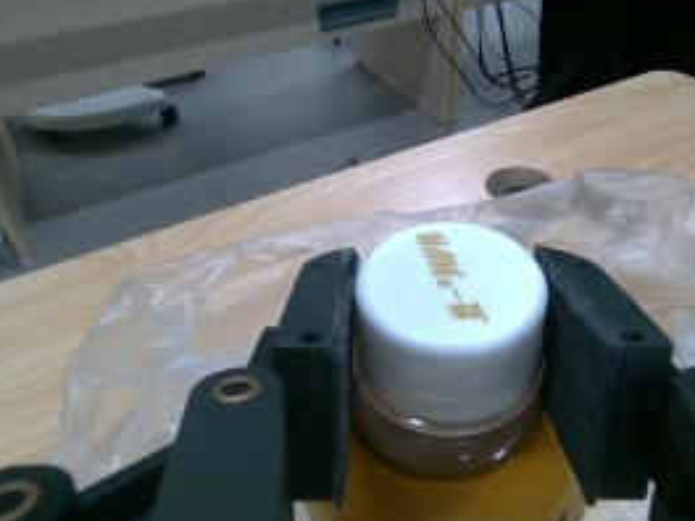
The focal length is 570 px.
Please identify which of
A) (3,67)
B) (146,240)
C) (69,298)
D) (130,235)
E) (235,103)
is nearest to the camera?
(69,298)

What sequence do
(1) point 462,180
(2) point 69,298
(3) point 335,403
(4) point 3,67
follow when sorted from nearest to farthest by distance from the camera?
(3) point 335,403 < (2) point 69,298 < (1) point 462,180 < (4) point 3,67

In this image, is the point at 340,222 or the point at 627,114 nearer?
the point at 340,222

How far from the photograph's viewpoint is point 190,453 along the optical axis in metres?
0.06

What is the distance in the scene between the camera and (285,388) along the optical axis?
72 mm

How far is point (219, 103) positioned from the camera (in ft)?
6.17

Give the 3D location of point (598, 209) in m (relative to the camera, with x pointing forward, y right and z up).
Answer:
(0.232, 0.106, 0.022)

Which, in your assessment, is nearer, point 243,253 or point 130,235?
point 243,253

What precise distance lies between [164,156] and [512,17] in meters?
1.10

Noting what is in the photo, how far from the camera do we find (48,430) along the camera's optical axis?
269 millimetres

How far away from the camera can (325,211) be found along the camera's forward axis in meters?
0.38

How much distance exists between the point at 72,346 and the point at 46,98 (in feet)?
3.54

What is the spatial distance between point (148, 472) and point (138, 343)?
0.443ft

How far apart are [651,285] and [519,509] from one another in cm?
21.5

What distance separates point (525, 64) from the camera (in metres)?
1.74

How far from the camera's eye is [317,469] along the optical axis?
0.250 ft

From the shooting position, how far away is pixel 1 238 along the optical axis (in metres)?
1.31

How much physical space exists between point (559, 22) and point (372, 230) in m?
1.38

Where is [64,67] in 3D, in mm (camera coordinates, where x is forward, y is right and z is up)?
(1181, -568, 390)

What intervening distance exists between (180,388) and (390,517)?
132mm

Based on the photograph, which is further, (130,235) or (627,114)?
(130,235)

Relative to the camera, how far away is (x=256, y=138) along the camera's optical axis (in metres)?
1.70

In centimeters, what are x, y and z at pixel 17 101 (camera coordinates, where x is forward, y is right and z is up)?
(117.9, -66.0, 32.0)
